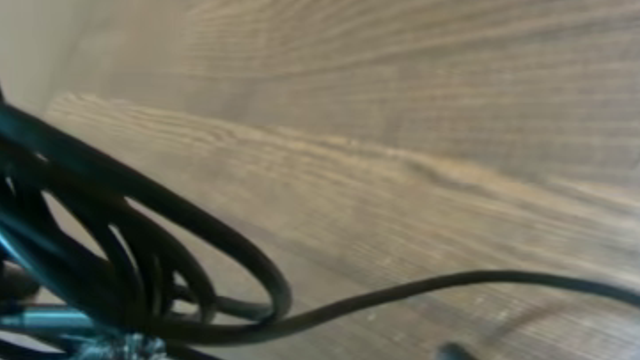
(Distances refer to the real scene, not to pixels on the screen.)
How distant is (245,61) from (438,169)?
24.3cm

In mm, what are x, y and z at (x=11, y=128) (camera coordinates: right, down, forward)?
(-56, -9, 101)

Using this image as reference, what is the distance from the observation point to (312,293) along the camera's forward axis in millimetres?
347

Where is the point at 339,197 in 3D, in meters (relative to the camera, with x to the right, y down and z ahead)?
(0.011, 0.011, 0.360)

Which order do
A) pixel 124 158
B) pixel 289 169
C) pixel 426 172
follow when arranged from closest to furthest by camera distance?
pixel 426 172, pixel 289 169, pixel 124 158

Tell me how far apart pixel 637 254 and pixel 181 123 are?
0.401 meters

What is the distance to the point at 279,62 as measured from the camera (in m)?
0.462

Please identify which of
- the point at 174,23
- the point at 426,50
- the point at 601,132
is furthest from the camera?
the point at 174,23

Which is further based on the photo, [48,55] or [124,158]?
[48,55]

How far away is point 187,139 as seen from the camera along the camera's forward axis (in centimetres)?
51.6

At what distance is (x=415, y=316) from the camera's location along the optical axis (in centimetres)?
29.5

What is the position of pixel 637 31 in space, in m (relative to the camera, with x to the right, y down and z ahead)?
(0.147, -0.069, 0.271)

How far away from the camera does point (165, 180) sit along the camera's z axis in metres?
0.517

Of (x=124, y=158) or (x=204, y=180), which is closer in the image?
(x=204, y=180)

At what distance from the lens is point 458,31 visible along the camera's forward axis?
0.345m

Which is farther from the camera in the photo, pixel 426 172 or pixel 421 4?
pixel 421 4

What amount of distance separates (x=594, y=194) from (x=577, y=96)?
0.051m

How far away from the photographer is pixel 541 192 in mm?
275

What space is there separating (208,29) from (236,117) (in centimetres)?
14.6

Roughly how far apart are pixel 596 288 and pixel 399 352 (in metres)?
0.099

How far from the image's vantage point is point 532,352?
9.92 inches

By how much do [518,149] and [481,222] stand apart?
0.041m

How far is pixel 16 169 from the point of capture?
0.342 feet
